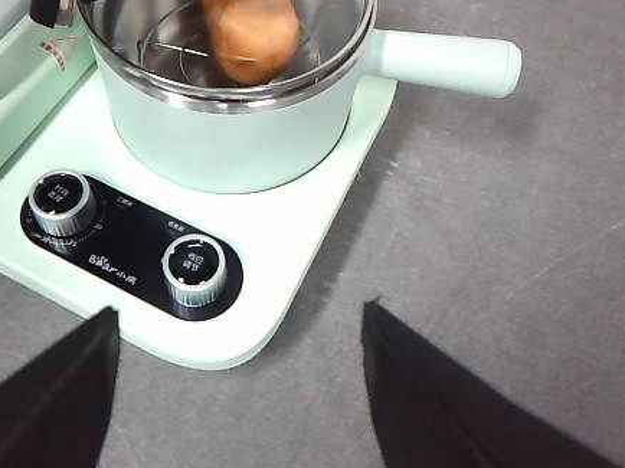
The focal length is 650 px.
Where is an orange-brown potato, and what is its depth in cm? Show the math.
Location: (254, 28)
Edges: (210, 38), (297, 17)
Span in pixels = sqrt((297 - 210)**2 + (38 - 17)**2) = 89 px
Actual span ~ 4.9 cm
Depth = focal length * actual span / span in pixels = 650 * 4.9 / 89 = 35.8 cm
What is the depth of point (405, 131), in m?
0.476
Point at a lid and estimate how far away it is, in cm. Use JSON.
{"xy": [156, 28], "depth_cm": 39.5}
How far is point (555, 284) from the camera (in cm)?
41.2
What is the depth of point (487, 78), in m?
0.355
